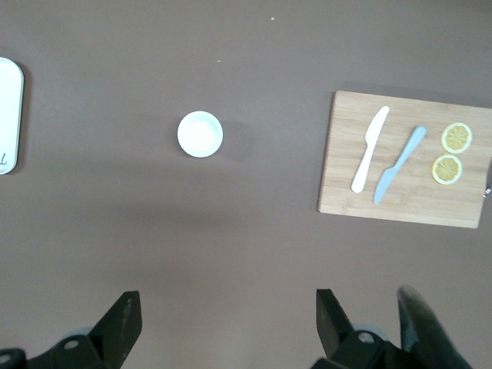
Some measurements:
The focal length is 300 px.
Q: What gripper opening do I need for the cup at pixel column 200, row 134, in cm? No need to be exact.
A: 8 cm wide.
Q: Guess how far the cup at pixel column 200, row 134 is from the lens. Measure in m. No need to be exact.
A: Somewhere near 0.53 m.
